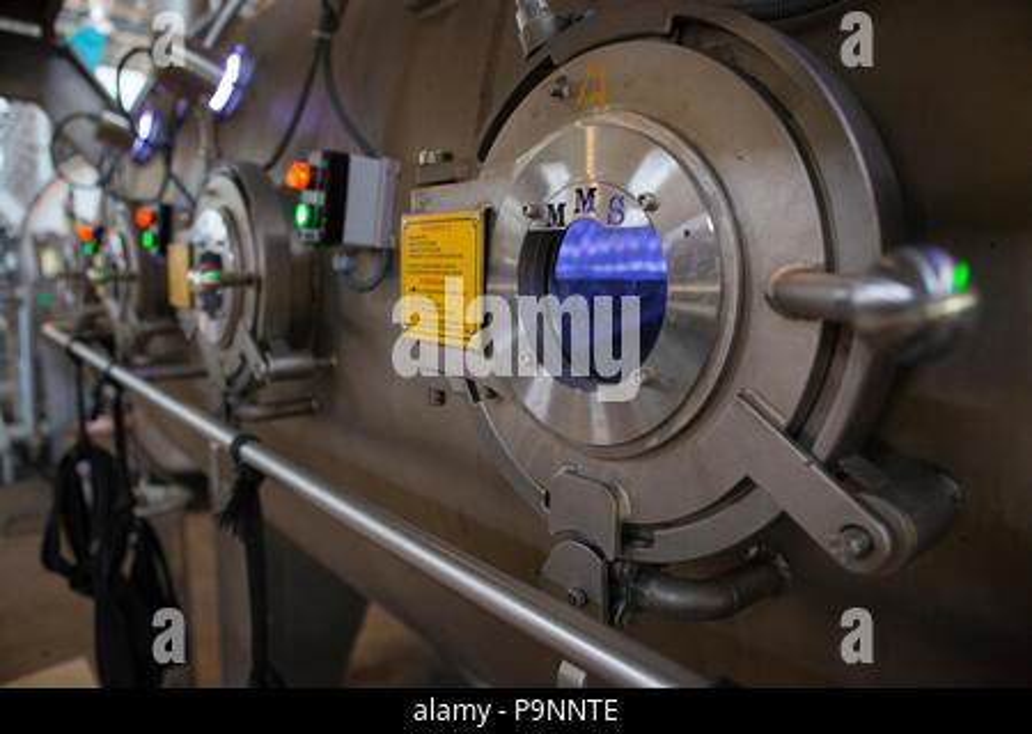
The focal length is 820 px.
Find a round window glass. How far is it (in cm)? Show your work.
Pixel: (608, 290)
Edges: (604, 381), (613, 228)
Span in pixels = sqrt((613 - 604)^2 + (381 - 228)^2) = 153 px
Actual span ≈ 13.6 cm
Depth = focal length * actual span / span in pixels = 820 * 13.6 / 153 = 72.9 cm
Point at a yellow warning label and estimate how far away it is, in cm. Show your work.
Pixel: (441, 276)
Edges: (439, 342), (443, 214)
Span in pixels = sqrt((443 - 439)^2 + (342 - 214)^2) = 128 px
Actual span ≈ 9.3 cm
Depth = focal length * actual span / span in pixels = 820 * 9.3 / 128 = 59.6 cm
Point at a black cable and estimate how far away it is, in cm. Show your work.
Pixel: (296, 106)
Edges: (271, 168), (324, 40)
Span in pixels = sqrt((324 - 271)^2 + (168 - 40)^2) = 139 px
Actual span ≈ 13.4 cm
Depth = focal length * actual span / span in pixels = 820 * 13.4 / 139 = 79.1 cm
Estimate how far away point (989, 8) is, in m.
0.381
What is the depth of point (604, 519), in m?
0.489
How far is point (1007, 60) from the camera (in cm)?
37.7
